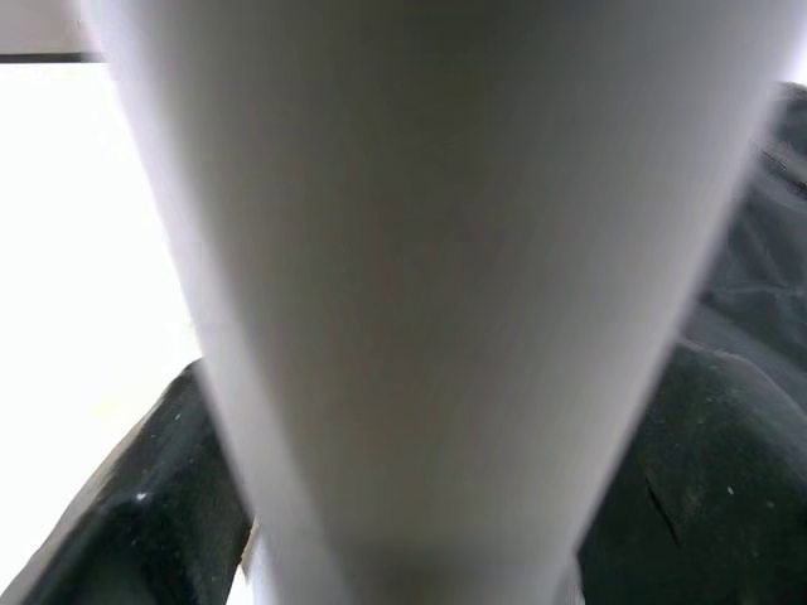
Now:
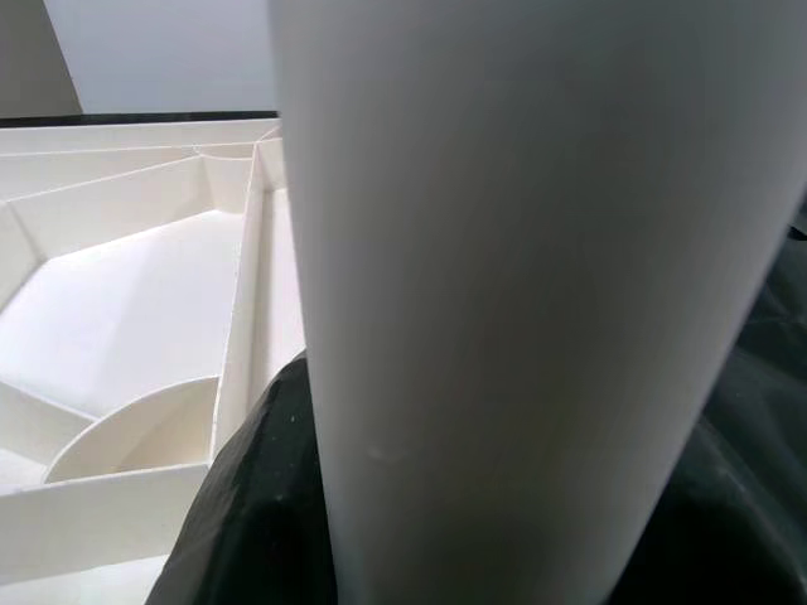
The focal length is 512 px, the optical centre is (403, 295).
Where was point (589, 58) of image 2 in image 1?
out of view
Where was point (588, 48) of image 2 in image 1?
out of view
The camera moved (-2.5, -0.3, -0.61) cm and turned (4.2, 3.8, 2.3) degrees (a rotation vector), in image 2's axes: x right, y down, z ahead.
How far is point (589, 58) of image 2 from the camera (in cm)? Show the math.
Match in image 1: out of view, so can't triangulate
Estimated depth ≈ 3.7 cm
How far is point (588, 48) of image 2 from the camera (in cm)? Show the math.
Match in image 1: out of view, so can't triangulate
Estimated depth ≈ 3.7 cm
